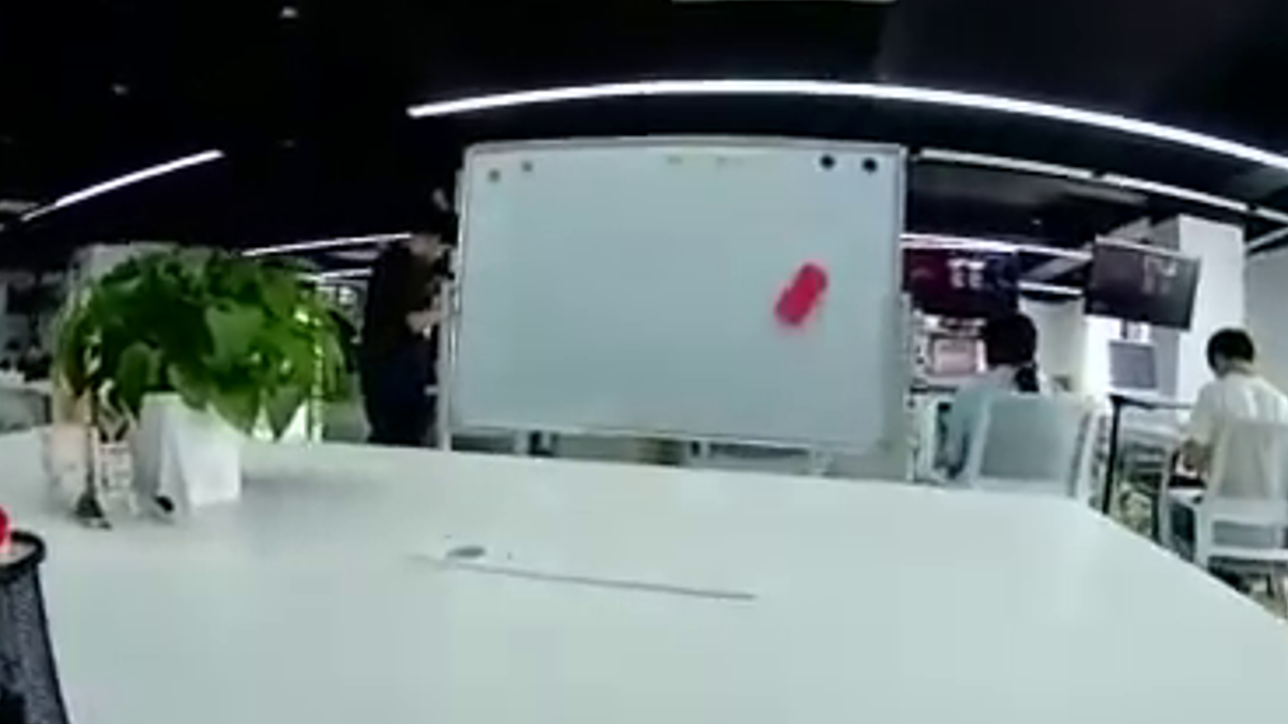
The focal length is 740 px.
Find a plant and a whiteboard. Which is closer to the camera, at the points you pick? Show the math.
Plant: at (236, 334), depth ≈ 65.8 cm
Whiteboard: at (624, 264), depth ≈ 140.9 cm
Comparison: 65.8 < 140.9
Closer: plant
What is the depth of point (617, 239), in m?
1.406
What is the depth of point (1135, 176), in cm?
452.4
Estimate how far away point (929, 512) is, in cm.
89.2
